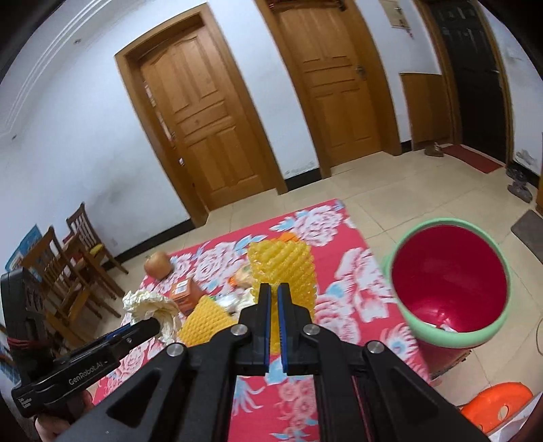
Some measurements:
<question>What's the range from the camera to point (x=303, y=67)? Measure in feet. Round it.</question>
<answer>5</answer>
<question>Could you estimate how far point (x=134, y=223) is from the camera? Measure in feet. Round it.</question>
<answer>6</answer>
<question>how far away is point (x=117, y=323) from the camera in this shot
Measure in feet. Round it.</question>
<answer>4</answer>
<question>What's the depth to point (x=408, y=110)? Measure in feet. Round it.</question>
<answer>5</answer>
